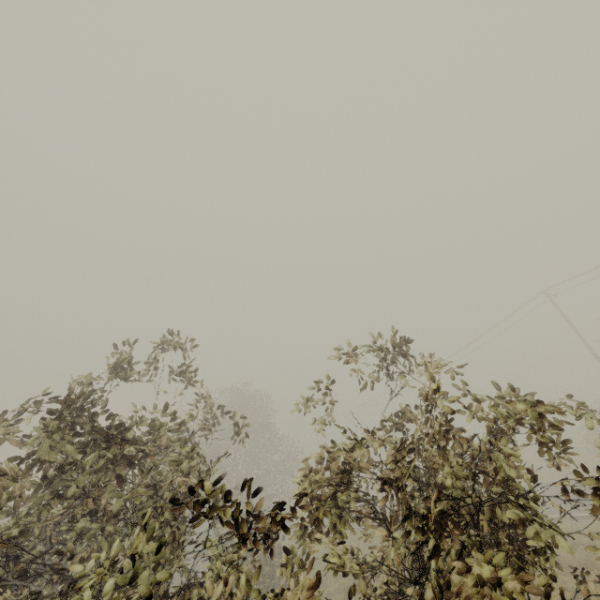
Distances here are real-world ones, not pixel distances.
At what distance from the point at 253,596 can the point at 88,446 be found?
3.65 meters

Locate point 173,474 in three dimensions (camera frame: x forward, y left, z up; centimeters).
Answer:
(502, 211, -293)

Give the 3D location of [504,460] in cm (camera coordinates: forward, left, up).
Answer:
(238, -163, -128)

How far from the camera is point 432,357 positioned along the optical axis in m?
3.58

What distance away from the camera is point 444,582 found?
187cm

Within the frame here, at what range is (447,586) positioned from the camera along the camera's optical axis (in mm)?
1852

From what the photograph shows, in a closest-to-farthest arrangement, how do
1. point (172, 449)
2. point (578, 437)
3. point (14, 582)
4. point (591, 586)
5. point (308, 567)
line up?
1. point (308, 567)
2. point (591, 586)
3. point (14, 582)
4. point (172, 449)
5. point (578, 437)

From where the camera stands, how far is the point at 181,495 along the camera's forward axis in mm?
4555

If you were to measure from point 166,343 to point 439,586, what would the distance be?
571 centimetres

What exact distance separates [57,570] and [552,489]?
22.9 metres

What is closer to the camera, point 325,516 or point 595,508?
point 595,508

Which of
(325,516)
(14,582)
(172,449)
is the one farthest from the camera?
(172,449)

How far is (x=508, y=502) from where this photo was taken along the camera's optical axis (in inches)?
92.3

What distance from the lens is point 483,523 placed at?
250 cm

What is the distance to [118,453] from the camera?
3.58m

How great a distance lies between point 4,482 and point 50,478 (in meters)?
1.13

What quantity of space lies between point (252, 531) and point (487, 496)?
15.3 metres

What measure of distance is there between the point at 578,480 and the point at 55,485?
562 cm

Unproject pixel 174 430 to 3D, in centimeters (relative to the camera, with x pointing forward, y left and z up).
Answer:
(458, 191, -200)

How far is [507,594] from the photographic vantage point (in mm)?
1780

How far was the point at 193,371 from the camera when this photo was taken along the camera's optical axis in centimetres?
554

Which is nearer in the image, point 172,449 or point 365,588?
point 365,588

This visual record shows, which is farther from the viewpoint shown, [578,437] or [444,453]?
[578,437]
